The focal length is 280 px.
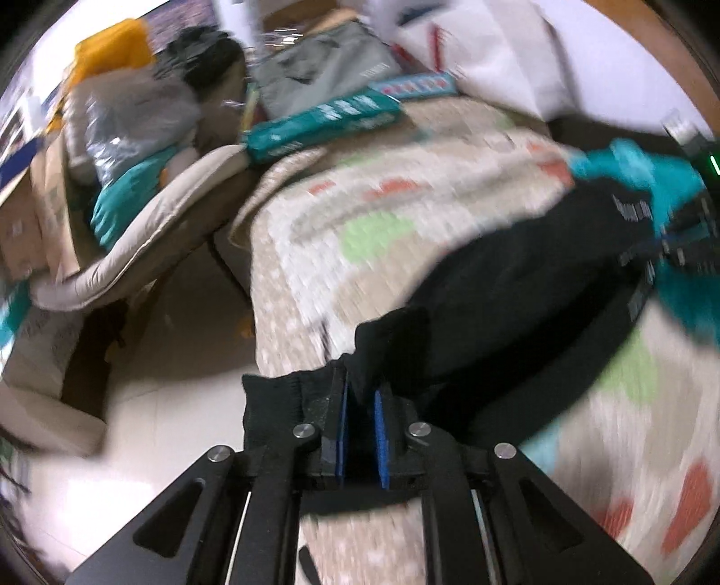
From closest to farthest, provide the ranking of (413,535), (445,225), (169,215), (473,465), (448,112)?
(473,465), (413,535), (445,225), (169,215), (448,112)

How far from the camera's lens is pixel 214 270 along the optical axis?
39.44 inches

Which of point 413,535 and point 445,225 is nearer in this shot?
point 413,535

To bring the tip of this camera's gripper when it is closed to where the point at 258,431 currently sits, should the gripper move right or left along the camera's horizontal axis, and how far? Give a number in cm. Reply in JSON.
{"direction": "left", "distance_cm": 4.7}

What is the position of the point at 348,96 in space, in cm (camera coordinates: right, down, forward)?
(-2.9, -54.9, 58.6)

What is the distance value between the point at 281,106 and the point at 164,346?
86.0 centimetres

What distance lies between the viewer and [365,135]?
0.513 metres

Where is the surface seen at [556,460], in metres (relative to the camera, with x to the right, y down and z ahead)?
(0.136, 0.108, 0.131)

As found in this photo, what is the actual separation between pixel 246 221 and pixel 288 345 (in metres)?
0.303

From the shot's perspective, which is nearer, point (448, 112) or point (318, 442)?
point (318, 442)

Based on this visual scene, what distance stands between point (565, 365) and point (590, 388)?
3.2 cm

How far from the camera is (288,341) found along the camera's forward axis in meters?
0.272

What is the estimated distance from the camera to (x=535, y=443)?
14.0 centimetres

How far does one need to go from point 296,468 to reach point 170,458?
0.746 metres

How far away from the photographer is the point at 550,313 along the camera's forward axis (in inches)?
6.71

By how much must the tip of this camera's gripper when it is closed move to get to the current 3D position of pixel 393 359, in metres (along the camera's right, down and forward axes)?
(0.017, -0.006, 0.004)

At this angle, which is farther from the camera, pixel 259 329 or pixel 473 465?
pixel 259 329

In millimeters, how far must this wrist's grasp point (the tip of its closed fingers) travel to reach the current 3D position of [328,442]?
59

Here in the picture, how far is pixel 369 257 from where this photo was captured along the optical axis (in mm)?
300

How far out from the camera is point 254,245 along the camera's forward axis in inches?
16.74

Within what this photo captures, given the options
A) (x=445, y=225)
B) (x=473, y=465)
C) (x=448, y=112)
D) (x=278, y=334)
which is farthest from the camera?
(x=448, y=112)

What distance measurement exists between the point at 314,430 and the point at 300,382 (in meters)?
0.058

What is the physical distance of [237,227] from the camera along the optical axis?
0.462 meters

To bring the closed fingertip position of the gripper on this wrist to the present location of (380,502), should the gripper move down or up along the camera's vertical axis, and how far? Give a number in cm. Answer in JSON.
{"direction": "down", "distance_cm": 9.8}

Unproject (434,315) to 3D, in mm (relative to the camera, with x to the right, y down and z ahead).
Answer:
(46, 8, 166)

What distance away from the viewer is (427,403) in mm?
129

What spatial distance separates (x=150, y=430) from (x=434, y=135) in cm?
107.8
